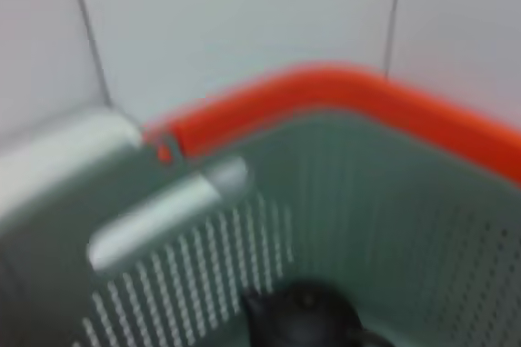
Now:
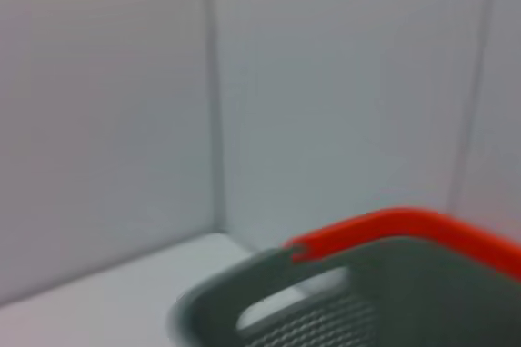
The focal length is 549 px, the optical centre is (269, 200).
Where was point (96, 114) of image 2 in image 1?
out of view
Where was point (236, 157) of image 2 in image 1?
[110, 6]
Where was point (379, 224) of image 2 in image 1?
[286, 97]
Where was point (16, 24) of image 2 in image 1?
out of view
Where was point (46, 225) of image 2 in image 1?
out of view
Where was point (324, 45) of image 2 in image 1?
out of view
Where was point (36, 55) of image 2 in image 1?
out of view
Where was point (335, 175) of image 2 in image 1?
[235, 27]
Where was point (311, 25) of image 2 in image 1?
out of view
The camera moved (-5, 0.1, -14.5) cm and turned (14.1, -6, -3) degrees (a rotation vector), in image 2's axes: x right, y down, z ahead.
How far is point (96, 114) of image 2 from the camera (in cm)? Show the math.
Same point in image 1: out of view, so can't triangulate
Depth ≈ 67.6 cm
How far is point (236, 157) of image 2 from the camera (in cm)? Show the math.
Same point in image 1: (110, 6)
Lens distortion: small
Without the rotation = (110, 6) rotated by (-14.1, 6, 3) degrees = (184, 145)
Disparity in x = 184 - 236 = -52 px
Pixels from centre = 184 - 269 = -85 px
Depth = (focal length * move right - pixels from centre * move ahead) / disparity = (549 * (-5) - (-85) * (-14.5)) / (-52) = (-2745 - 1232.5) / (-52) = -3977.5 / (-52) = 76.5 cm
